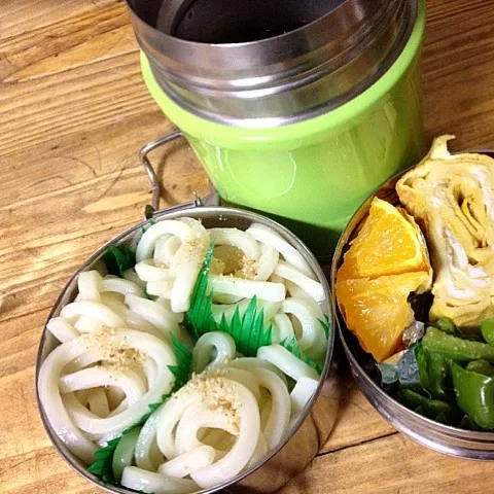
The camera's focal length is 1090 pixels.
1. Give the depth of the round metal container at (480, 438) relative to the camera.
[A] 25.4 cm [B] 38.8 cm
B
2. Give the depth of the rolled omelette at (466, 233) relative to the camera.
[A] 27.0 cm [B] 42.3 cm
B
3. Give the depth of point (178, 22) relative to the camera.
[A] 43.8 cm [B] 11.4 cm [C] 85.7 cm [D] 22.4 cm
A
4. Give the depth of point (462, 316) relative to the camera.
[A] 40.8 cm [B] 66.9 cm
A
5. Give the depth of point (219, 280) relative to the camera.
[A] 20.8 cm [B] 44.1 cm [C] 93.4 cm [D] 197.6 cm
B
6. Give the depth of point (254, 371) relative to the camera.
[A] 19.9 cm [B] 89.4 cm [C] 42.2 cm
C
